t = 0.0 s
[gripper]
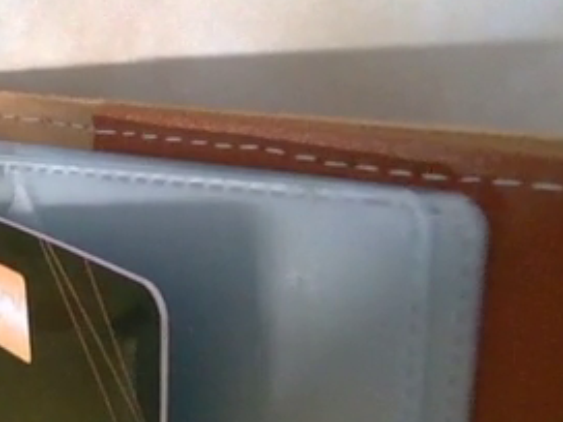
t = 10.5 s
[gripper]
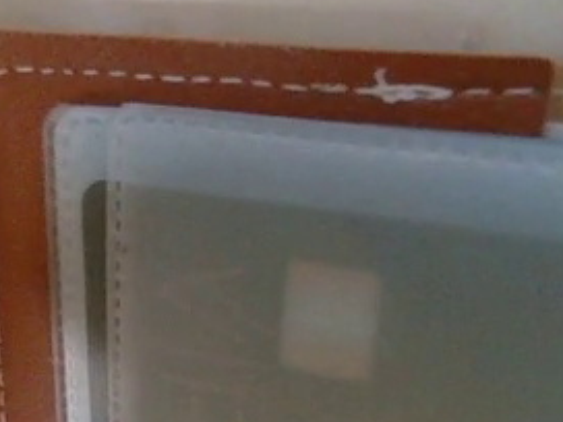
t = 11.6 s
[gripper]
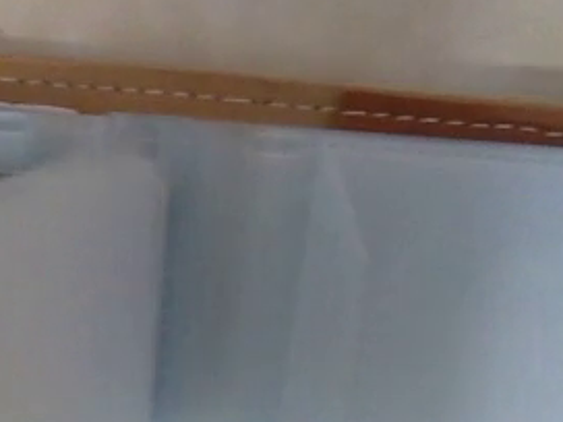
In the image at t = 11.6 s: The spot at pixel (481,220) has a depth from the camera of 113 mm.
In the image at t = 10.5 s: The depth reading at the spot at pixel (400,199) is 74 mm.
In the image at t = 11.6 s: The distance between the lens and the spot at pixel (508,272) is 116 mm.
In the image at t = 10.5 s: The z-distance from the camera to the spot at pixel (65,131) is 81 mm.
